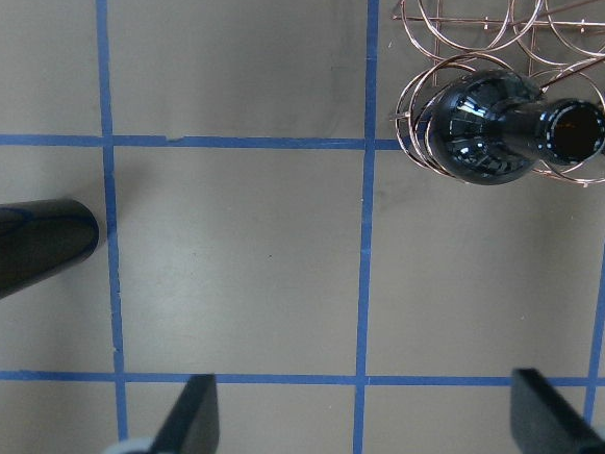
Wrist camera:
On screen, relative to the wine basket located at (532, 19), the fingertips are lower.
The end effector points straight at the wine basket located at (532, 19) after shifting 135mm to the right and 172mm up.
